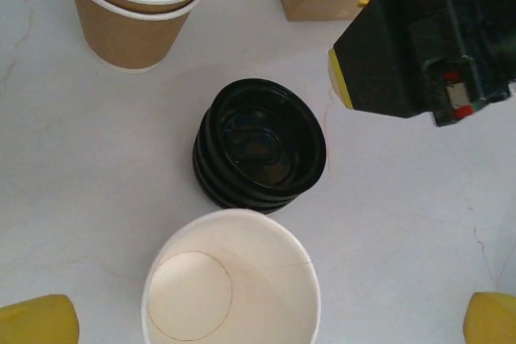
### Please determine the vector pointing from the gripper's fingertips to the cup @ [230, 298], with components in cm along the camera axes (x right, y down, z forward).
[-2.6, 6.0, 19.4]

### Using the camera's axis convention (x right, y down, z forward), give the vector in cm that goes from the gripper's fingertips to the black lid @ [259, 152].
[-0.5, -4.8, 20.2]

